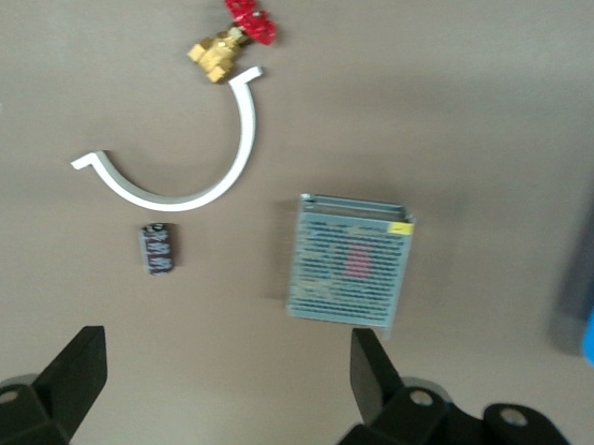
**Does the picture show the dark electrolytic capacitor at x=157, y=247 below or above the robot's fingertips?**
Above.

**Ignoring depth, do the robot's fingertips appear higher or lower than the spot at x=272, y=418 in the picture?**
Higher.

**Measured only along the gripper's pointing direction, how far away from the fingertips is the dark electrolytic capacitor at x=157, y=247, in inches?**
9.7 in.

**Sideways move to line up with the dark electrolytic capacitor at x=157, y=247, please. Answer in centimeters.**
8.6 cm left.

